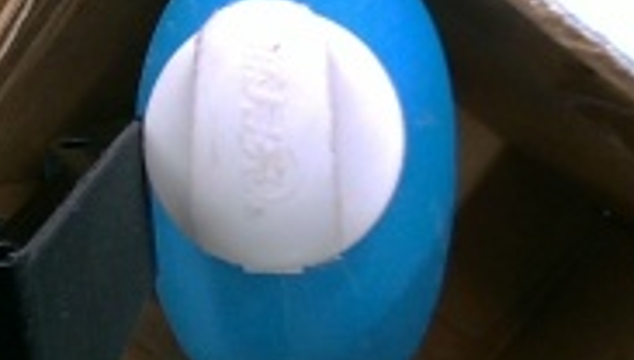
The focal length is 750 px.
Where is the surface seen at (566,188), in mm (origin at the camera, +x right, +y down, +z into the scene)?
(92, 3, 275)

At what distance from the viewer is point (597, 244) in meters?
0.272

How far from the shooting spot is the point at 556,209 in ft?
0.916

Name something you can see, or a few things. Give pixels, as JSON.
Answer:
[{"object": "white cap", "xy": [275, 154]}]

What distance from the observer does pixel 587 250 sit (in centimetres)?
27.7

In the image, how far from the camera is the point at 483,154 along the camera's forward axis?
0.282 metres

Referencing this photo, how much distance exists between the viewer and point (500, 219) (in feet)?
0.925

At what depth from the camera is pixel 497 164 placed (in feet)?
0.921

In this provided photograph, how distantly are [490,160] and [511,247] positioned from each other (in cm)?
3.4

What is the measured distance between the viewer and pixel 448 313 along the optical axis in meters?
0.286

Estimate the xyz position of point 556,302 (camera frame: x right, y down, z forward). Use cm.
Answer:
(8.7, 4.4, 27.2)

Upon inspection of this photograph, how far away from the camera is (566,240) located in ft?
0.918
